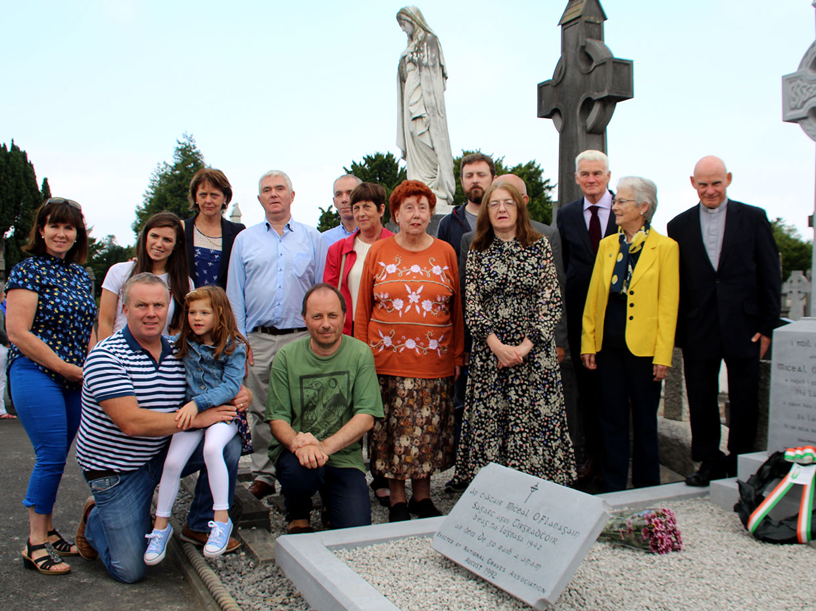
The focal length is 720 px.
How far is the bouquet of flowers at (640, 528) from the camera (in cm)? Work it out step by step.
Edges: (599, 535), (680, 535)
Real size ≈ 37.6 cm
Size in the image = 680 − 599 = 81 px
Distance from the camera = focal length × real size ÷ size in the image = 720 × 37.6 ÷ 81 = 334.2 cm
